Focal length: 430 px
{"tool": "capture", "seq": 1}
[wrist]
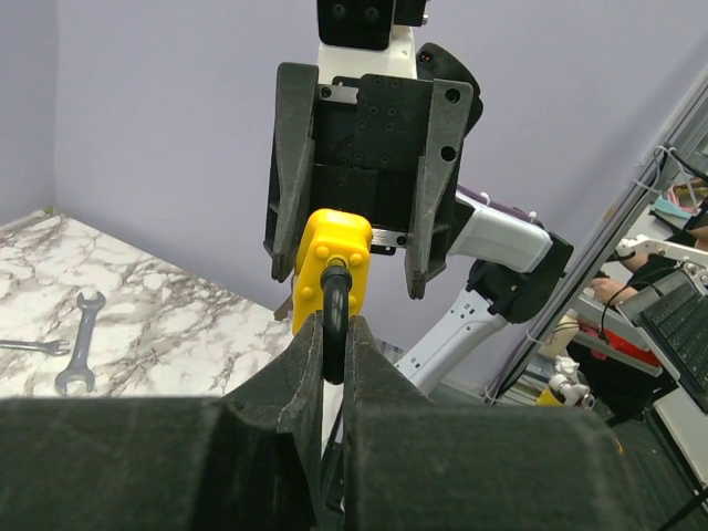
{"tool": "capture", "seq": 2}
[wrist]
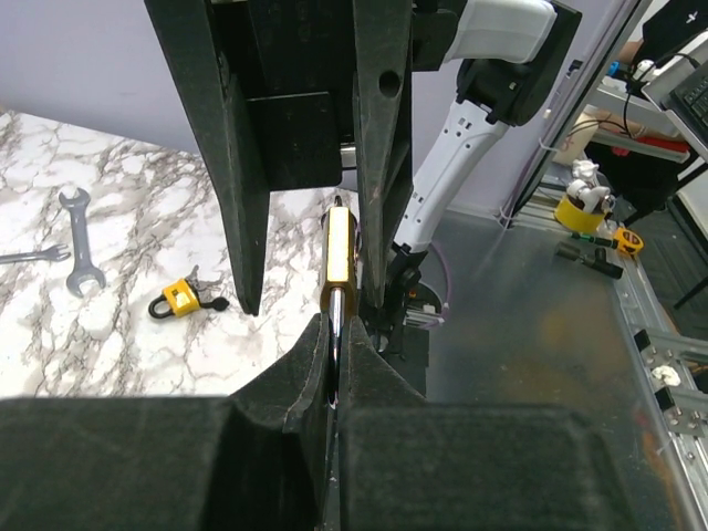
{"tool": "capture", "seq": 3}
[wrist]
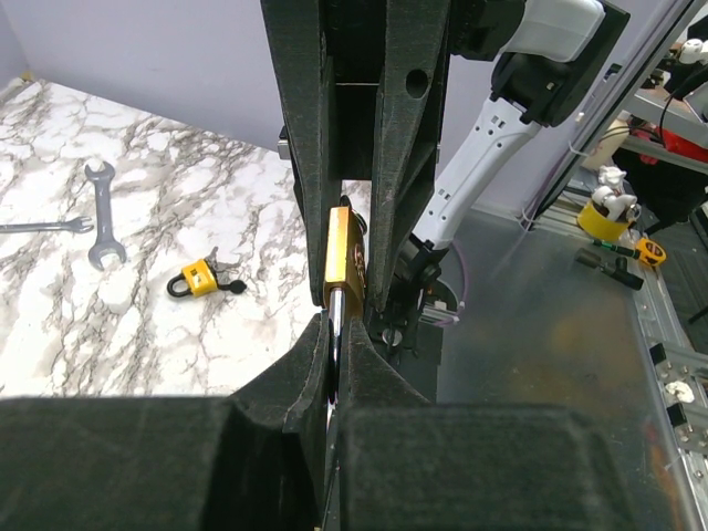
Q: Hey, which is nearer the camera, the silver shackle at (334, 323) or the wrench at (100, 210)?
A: the silver shackle
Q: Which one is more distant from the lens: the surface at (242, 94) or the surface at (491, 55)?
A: the surface at (242, 94)
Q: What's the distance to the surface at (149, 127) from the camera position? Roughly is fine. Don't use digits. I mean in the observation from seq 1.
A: eighty-four centimetres
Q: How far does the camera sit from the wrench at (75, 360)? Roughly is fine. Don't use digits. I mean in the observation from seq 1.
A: sixty-five centimetres
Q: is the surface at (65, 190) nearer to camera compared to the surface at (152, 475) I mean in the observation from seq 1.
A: no
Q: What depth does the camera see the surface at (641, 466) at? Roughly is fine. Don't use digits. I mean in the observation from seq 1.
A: two hundred twenty-two centimetres
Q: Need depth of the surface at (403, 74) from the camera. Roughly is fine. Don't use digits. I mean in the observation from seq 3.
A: fifteen centimetres
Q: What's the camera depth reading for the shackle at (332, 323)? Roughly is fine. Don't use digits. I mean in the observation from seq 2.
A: fourteen centimetres
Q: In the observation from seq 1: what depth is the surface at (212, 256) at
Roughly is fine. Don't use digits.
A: ninety-four centimetres
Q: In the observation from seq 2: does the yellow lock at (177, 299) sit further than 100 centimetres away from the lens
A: no
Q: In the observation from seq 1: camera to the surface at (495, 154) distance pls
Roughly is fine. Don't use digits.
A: seventy-three centimetres
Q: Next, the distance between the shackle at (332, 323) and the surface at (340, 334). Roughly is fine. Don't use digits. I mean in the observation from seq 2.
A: one centimetre
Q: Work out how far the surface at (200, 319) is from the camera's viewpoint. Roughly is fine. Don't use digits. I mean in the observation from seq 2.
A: sixty-two centimetres
